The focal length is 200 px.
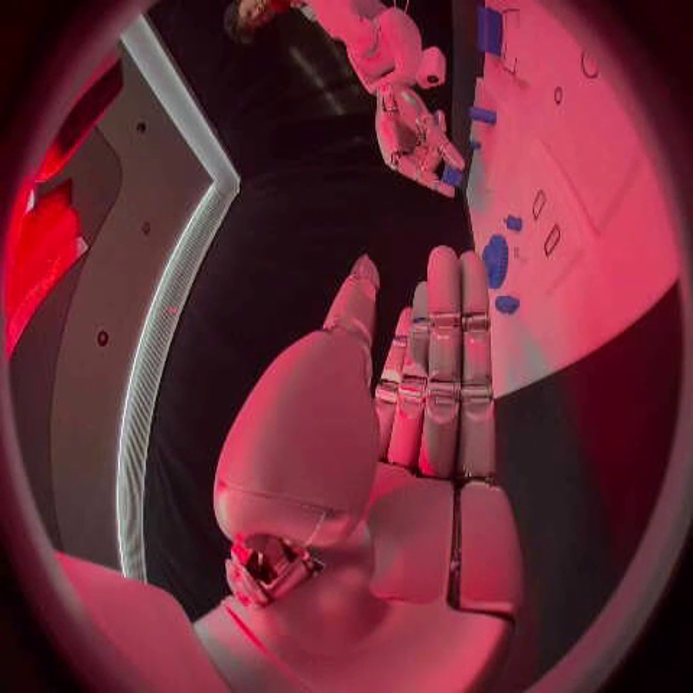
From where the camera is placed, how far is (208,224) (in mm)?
1076

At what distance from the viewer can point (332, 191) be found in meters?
0.92

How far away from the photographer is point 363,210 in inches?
32.53

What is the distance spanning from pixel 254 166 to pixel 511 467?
5.803ft

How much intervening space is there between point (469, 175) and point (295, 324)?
0.66 metres

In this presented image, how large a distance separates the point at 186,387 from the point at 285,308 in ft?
2.07

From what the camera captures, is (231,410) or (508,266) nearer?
(508,266)

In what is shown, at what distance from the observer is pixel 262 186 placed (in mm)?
1150

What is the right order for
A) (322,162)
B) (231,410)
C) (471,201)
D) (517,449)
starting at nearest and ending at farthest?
(517,449)
(471,201)
(231,410)
(322,162)

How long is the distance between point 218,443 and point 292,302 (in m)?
0.56

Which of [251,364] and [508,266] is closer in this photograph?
[508,266]

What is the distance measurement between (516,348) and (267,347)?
29.94 inches

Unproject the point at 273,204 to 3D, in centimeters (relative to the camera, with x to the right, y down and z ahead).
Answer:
(-45.9, -69.3, 103.2)

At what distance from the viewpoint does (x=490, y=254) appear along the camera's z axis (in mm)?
233

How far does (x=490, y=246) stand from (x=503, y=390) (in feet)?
0.54

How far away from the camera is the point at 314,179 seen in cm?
100.2

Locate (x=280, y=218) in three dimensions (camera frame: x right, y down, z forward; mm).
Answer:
(-377, -565, 965)

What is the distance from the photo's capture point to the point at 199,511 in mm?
616

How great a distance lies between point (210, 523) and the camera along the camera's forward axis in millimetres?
590

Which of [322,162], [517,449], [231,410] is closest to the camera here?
[517,449]

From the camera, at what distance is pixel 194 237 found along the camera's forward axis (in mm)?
993

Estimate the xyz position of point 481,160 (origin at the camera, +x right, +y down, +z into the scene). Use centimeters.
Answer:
(22.2, -25.2, 23.3)
